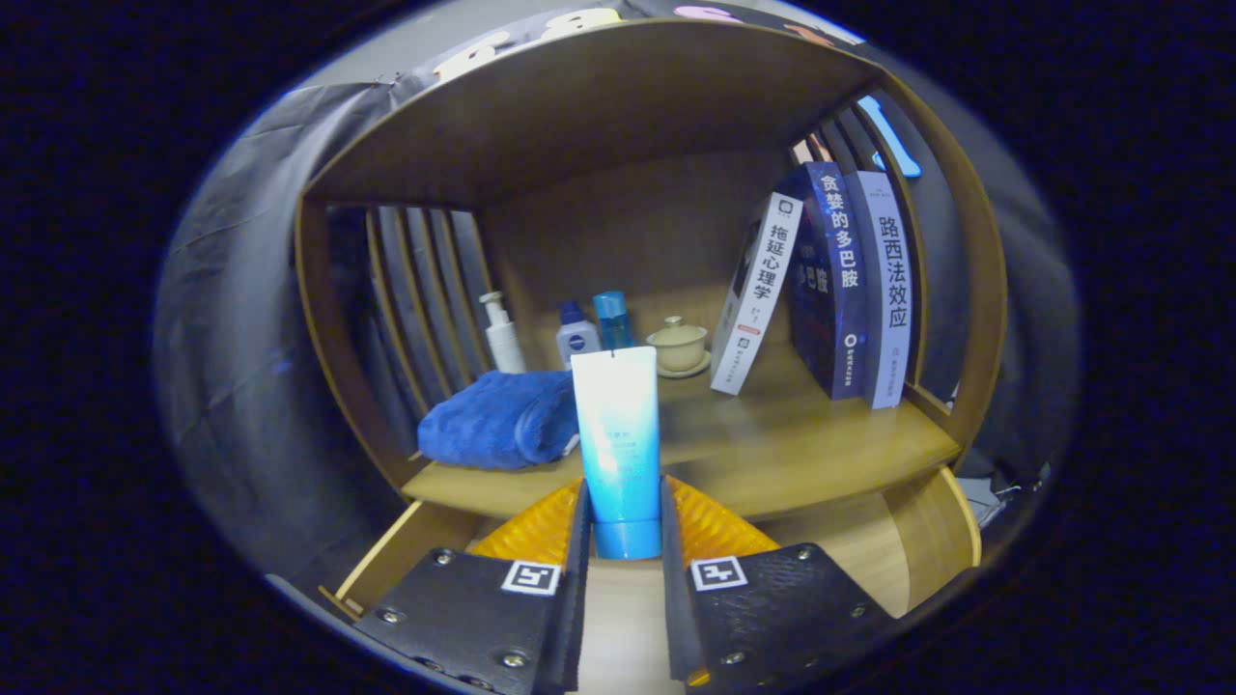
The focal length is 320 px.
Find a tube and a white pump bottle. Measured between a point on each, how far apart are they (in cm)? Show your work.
Tube: pixel (618, 439), depth ≈ 12.1 cm
White pump bottle: pixel (504, 334), depth ≈ 43.0 cm
Gap in the image plane ≈ 18.8 cm
Depth gap = 43.0 - 12.1 = 30.9 cm
Straight-line distance = sqrt(gap in the image plane^2 + depth gap^2) = sqrt(18.8^2 + 30.9^2) = 36.2 cm
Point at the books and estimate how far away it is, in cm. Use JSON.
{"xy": [830, 289], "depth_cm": 24.0}
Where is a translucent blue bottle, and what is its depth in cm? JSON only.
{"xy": [612, 320], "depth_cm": 41.3}
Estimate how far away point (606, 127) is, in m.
0.263
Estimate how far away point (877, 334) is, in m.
0.212
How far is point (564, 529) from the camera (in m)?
0.091
